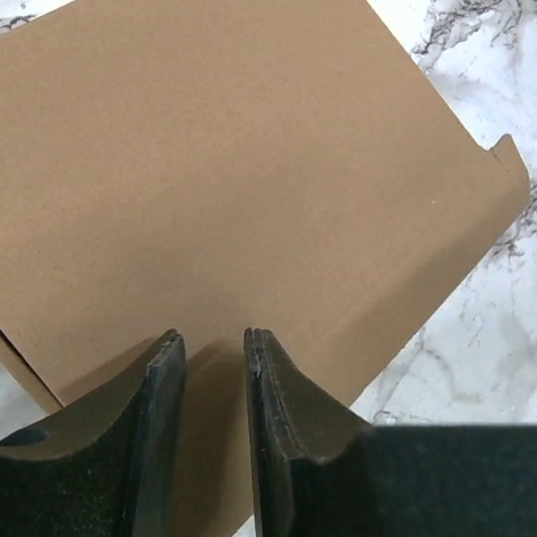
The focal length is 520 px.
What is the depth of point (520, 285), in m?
0.31
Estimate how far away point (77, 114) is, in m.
0.16
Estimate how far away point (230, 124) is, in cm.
17.7
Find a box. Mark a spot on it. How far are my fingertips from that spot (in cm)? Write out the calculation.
Where the fingertips would meet: at (214, 340), depth ≈ 14.9 cm
Box: at (206, 151), depth ≈ 17.2 cm
Ahead = object depth - fingertip depth = 17.2 - 14.9 = 2.3 cm
Right of the fingertips ≈ -0.4 cm
Down from the fingertips ≈ -6.0 cm
Straight-line distance = √(ahead² + right² + down²) = √(2.3² + (-0.4)² + (-6.0)²) = 6.4 cm
